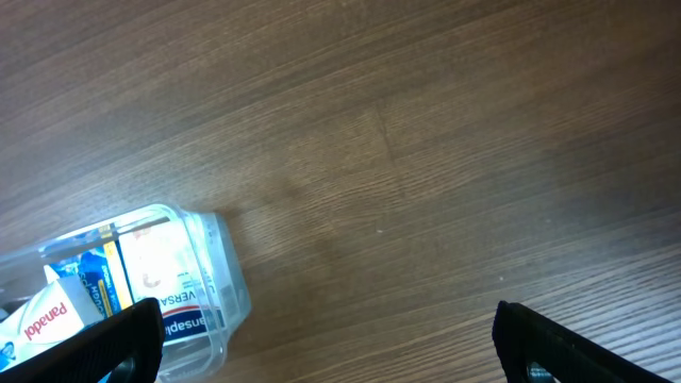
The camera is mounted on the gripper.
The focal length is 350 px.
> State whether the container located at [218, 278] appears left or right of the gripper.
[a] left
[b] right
a
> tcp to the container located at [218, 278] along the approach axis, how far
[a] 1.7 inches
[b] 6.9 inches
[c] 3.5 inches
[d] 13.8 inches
b
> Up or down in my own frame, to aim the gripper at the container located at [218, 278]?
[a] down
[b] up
a
